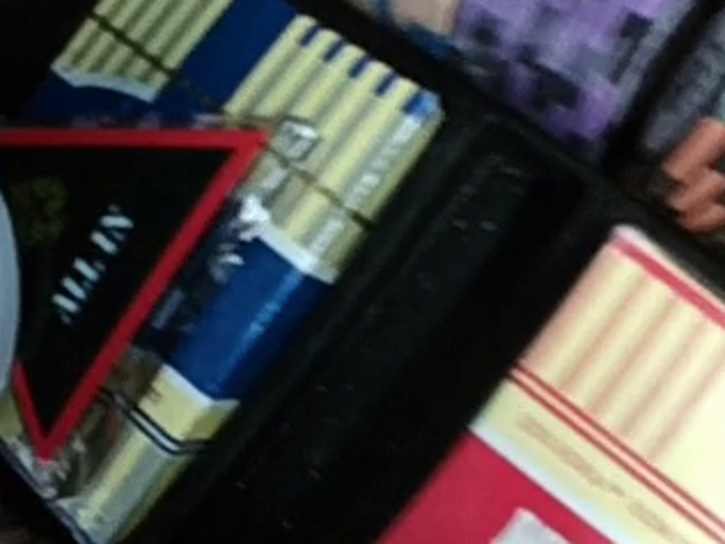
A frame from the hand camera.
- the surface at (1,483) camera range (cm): 12.3
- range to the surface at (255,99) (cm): 11.7
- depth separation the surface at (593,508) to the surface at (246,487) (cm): 3.3
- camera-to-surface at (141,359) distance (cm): 11.5
